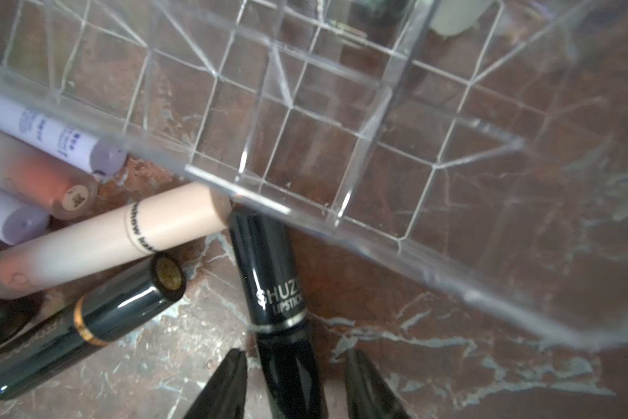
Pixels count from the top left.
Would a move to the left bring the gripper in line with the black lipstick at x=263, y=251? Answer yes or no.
yes
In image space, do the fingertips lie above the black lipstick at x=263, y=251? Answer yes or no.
no
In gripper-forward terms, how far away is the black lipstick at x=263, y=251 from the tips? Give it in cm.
0.7 cm
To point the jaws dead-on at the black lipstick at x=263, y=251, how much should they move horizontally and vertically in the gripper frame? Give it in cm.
left 1.1 cm, then up 3.9 cm
